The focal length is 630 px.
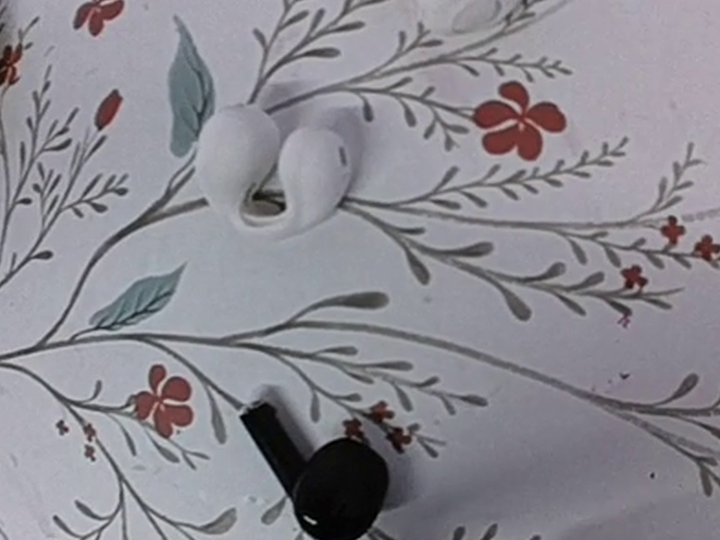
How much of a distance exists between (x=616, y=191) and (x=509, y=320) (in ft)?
0.090

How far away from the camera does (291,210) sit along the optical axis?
106 millimetres

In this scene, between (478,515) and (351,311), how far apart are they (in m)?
0.042

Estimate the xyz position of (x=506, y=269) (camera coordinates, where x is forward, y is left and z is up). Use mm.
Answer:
(101, -24, 0)

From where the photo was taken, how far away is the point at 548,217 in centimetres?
9.8

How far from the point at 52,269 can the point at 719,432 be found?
0.143 meters

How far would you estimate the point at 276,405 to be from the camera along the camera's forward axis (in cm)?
11.5

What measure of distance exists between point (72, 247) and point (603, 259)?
113 millimetres

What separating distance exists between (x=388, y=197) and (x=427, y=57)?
0.026 meters

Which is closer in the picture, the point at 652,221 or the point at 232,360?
the point at 652,221

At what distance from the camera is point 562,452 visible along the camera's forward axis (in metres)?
0.096

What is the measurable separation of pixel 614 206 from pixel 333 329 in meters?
0.053

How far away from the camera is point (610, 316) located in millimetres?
94

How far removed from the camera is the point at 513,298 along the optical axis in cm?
10.0

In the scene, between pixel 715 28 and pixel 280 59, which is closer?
pixel 715 28

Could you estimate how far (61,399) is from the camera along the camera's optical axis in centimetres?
13.5

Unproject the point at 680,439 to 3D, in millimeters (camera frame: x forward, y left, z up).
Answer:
(89, -51, -27)

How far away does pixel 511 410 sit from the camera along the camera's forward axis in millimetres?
99

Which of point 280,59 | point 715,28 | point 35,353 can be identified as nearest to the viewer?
point 715,28

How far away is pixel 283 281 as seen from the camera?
115 millimetres

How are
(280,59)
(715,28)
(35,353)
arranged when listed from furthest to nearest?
(35,353)
(280,59)
(715,28)

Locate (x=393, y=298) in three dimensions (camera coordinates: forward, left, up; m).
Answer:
(0.107, -0.006, -0.005)
